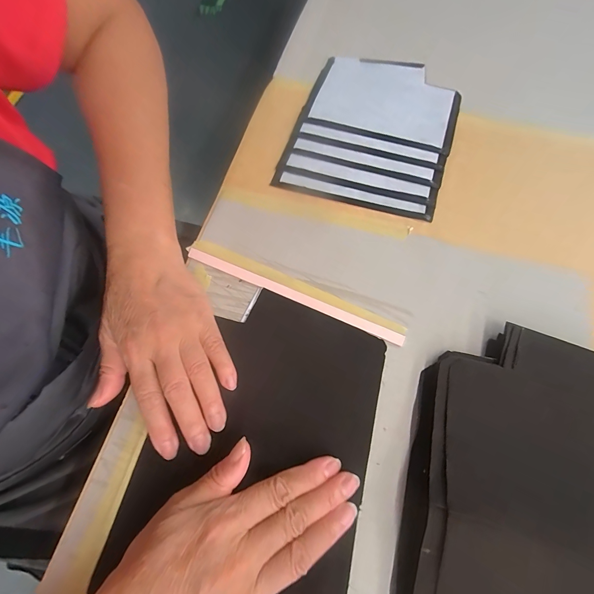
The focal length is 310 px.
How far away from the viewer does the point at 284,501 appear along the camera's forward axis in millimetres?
217

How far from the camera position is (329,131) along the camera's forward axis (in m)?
0.356

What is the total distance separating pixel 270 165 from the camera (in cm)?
34.7

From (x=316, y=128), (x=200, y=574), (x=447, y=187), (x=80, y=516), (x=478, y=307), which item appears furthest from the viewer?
(x=447, y=187)

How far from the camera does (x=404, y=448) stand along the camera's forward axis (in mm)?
247

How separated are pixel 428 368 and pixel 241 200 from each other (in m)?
0.245

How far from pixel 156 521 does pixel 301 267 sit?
224 millimetres

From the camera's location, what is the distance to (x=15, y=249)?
0.200m

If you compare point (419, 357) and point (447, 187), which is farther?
point (447, 187)

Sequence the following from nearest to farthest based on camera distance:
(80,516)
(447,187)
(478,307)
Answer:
(80,516), (478,307), (447,187)

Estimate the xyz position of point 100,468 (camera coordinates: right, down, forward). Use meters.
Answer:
(-0.153, 0.134, 0.244)

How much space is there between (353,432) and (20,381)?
31.3cm

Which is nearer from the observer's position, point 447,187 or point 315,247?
point 315,247

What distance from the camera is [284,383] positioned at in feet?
1.290

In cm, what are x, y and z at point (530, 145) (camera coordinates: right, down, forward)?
(27.5, -17.9, 36.9)

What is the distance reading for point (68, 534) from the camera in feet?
0.752

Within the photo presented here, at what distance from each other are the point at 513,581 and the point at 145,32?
503 millimetres

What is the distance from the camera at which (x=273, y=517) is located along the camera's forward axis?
212mm

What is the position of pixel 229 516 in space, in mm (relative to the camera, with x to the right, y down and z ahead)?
(-43, 140, 201)

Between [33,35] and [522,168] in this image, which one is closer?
[33,35]

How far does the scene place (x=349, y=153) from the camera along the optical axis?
347 millimetres

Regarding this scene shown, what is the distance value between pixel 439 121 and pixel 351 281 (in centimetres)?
21.4

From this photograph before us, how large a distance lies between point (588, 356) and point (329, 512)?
0.780 ft
